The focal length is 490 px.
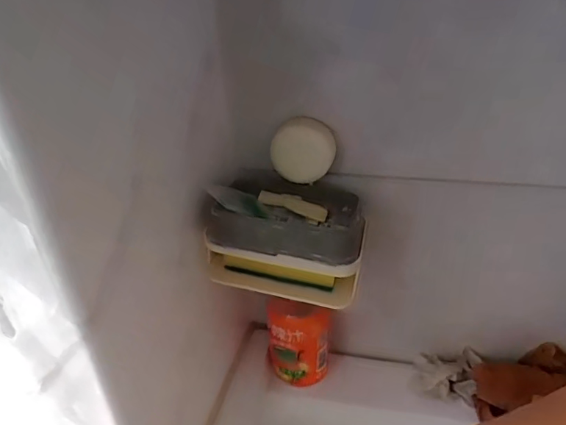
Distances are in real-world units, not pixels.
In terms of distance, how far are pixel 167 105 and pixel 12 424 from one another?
1.099 feet

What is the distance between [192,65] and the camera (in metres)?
0.41

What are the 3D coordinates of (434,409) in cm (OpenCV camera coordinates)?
(15.1, 19.5, 48.3)

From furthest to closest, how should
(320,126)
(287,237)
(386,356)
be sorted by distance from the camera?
(386,356) → (320,126) → (287,237)

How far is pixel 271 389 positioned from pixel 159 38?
364 millimetres

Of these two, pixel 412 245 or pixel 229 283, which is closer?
pixel 229 283

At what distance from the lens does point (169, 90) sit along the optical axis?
0.42 m

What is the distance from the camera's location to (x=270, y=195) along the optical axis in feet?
1.47

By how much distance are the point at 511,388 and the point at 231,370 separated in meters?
0.28

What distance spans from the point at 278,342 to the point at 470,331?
0.677ft

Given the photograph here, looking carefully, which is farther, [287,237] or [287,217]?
[287,217]

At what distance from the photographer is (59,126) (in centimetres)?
45.0

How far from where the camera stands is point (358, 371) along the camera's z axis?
1.815 feet

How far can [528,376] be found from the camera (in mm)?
451

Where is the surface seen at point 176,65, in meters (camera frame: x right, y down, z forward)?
(-0.089, -0.122, 0.405)

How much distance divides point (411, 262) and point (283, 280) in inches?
5.80

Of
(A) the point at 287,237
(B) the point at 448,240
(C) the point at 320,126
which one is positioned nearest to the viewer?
(A) the point at 287,237

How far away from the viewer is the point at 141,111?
437 millimetres

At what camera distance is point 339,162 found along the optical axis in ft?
1.44

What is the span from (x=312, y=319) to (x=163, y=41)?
0.28m

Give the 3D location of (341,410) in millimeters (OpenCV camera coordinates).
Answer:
(61, 206, 504)

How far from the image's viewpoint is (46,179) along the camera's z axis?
0.788ft

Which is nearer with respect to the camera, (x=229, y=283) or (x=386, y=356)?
(x=229, y=283)
